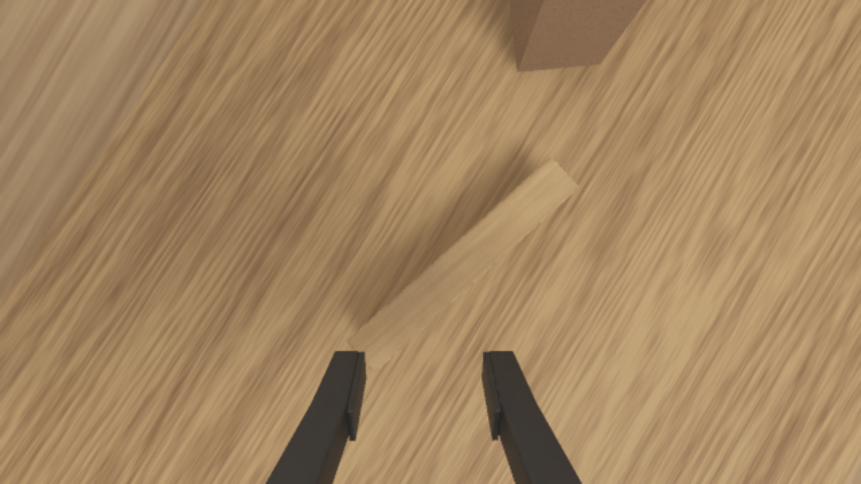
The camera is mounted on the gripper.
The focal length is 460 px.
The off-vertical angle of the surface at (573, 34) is 0 degrees.
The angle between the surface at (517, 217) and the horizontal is 0 degrees.
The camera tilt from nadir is 5 degrees.
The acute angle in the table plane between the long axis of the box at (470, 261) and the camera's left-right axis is 42 degrees.
